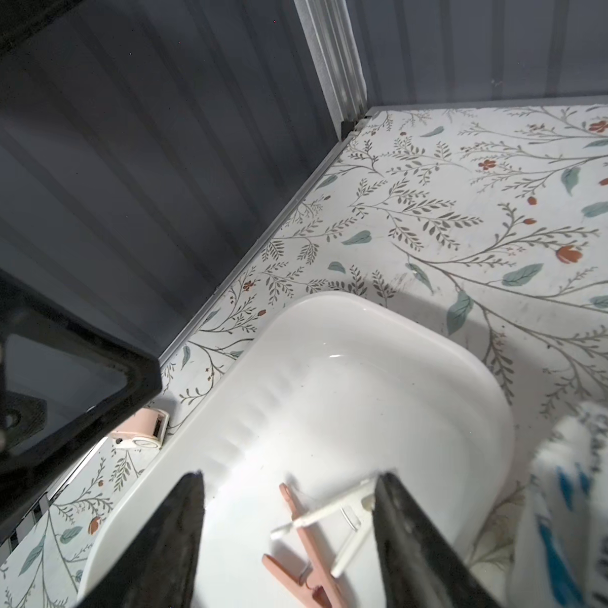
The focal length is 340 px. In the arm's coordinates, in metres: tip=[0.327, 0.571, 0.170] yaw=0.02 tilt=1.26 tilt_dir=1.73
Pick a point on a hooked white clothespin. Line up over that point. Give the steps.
Hooked white clothespin: pixel (355, 501)
Where the gripper would land: (397, 572)
Gap right in the picture ≈ -0.019 m
Gap up in the picture ≈ 0.033 m
Picture right, in the arm's axes = (cos(yaw), sin(yaw)) = (cos(0.02), sin(0.02)) = (1.000, 0.020)
Picture up, in the arm's axes = (-sin(yaw), cos(yaw)) = (-0.020, 1.000)
Move = gap right · picture right + gap up · picture up = -0.019 · (1.000, 0.020) + 0.033 · (-0.020, 1.000) = (-0.020, 0.033) m
Target = tip + move = (0.327, 0.571) + (-0.020, 0.033) = (0.307, 0.604) m
Length of the move = √((-0.020)² + 0.033²) = 0.039 m
Lined up already (within 0.02 m)? 0.039 ≥ 0.02, so no
